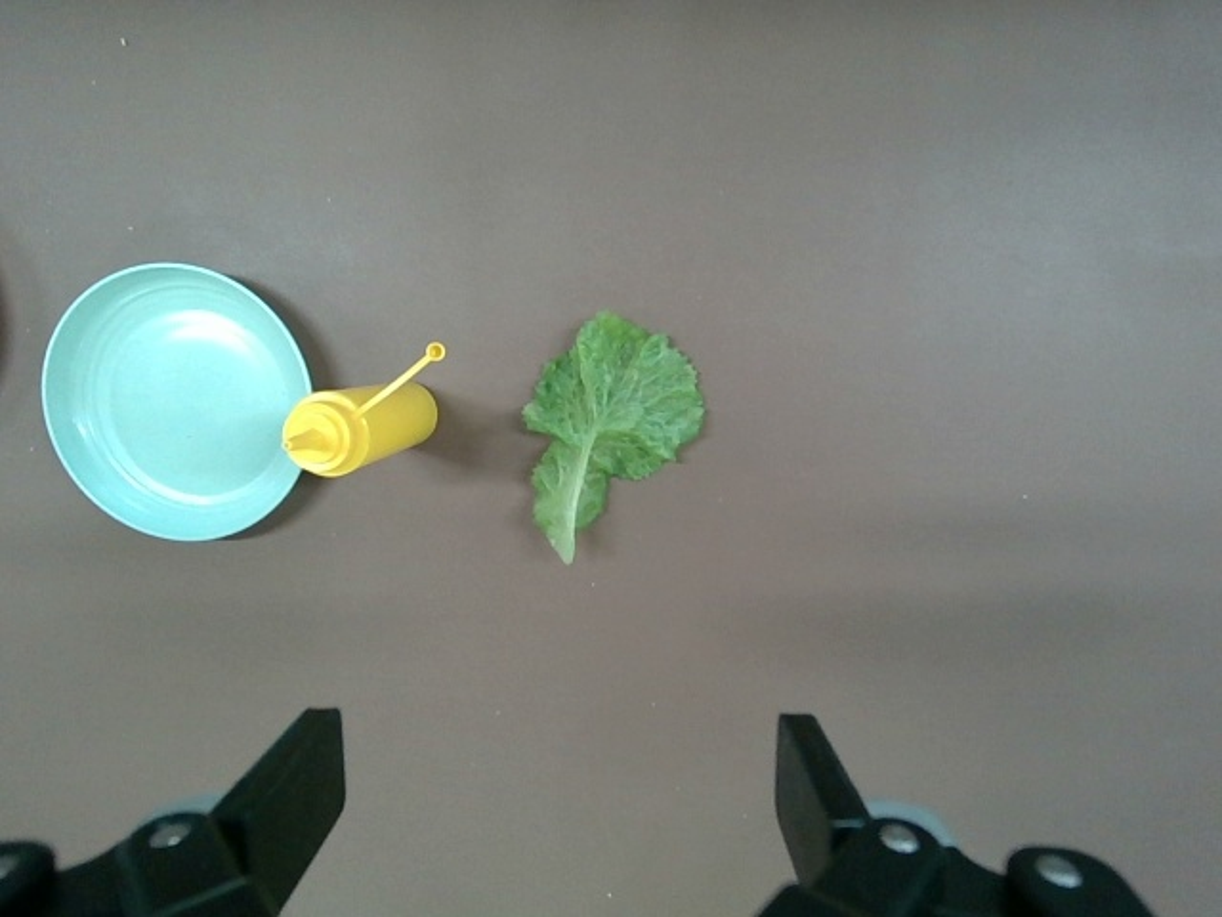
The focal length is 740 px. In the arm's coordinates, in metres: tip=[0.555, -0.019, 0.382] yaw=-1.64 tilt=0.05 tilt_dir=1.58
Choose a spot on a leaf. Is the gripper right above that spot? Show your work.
Leaf: at (617, 402)
Where the gripper would land: (622, 480)
Gap right in the image ≈ -0.002 m
Gap up in the image ≈ 0.058 m
Image right, in the arm's axes = (cos(yaw), sin(yaw)) = (cos(-1.64), sin(-1.64)) = (-0.069, -0.998)
Image up, in the arm's axes = (-sin(yaw), cos(yaw)) = (0.998, -0.069)
Move = gap right * image right + gap up * image up = -0.002 * (-0.069, -0.998) + 0.058 * (0.998, -0.069) = (0.058, -0.002) m
Target = tip + move = (0.555, -0.019) + (0.058, -0.002) = (0.613, -0.021) m
Distance to move = sqrt(0.058^2 + (-0.002)^2) = 0.058 m
Lined up (within 0.02 m)? 0.058 >= 0.02, so no
